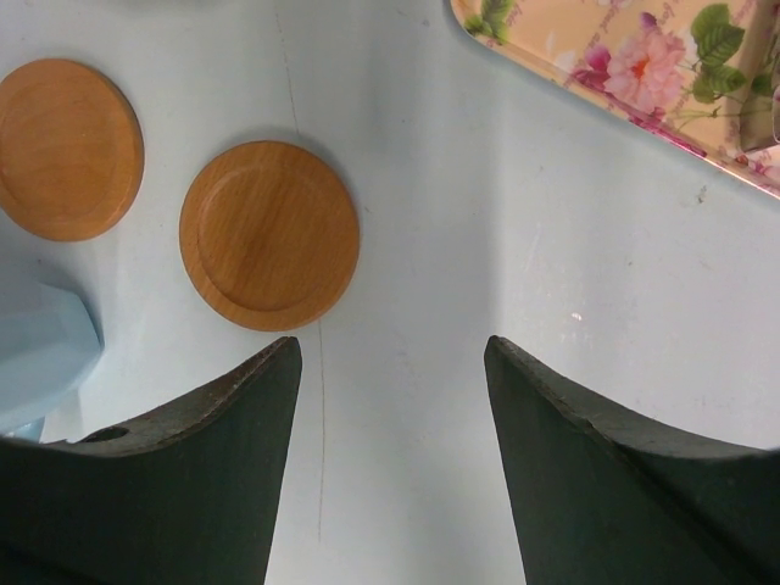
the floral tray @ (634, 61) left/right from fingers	9.8 cm right
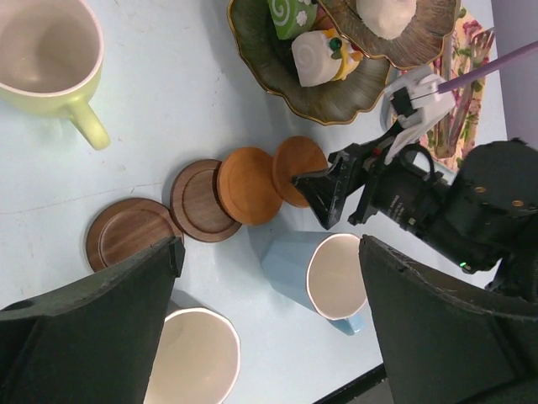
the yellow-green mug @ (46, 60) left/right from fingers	19.6 cm left
